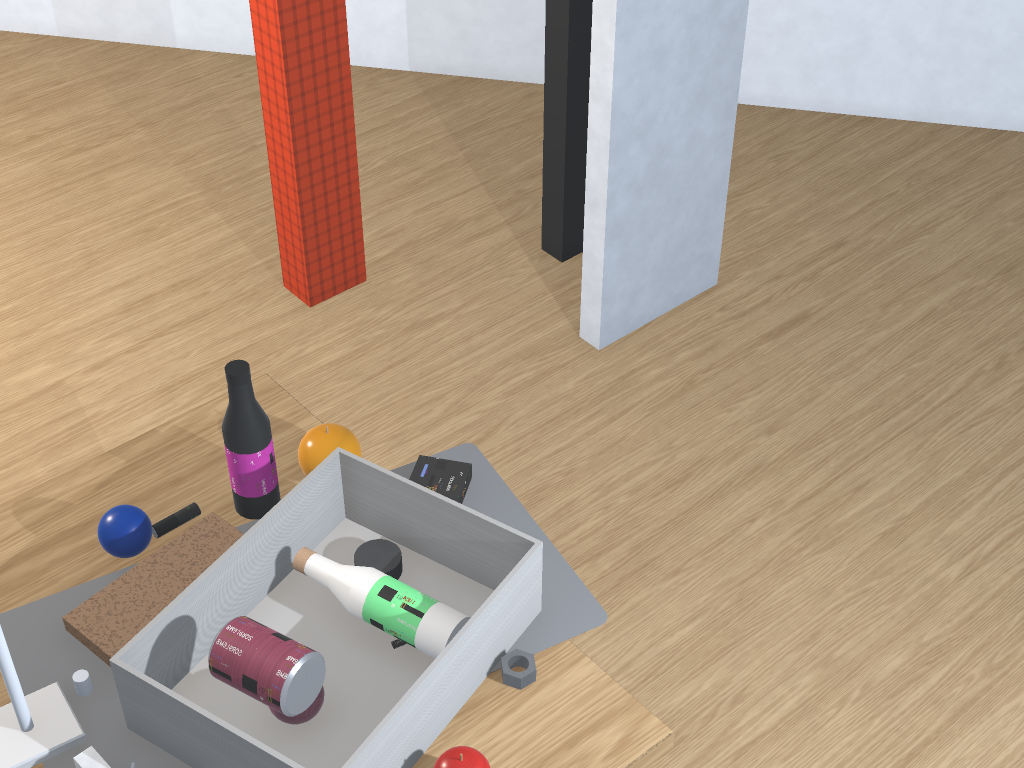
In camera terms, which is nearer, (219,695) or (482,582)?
(219,695)

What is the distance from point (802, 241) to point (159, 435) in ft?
6.140

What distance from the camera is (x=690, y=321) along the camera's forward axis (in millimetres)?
3237

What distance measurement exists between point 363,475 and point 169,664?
0.329m

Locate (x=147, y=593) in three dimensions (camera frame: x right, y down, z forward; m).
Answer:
(-0.440, 0.253, 1.801)

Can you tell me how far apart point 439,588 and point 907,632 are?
1.083 metres

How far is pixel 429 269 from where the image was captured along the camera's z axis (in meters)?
3.381

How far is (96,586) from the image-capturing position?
1.842 metres

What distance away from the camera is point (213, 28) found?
13.497 feet

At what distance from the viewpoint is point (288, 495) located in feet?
5.884

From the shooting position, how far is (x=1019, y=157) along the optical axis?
3747mm

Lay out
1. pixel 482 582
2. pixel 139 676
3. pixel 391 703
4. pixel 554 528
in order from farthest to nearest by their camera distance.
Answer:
pixel 554 528, pixel 482 582, pixel 391 703, pixel 139 676

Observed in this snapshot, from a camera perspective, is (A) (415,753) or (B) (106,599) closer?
(A) (415,753)

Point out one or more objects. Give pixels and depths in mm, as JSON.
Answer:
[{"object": "can", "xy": [267, 665], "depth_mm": 1581}, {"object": "ball", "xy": [125, 531], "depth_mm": 1835}]

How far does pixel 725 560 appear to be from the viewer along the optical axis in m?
2.703

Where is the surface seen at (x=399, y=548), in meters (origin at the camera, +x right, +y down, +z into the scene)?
(-0.140, 0.204, 1.853)

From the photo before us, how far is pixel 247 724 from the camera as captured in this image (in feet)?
5.516

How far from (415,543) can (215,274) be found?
1.651 m
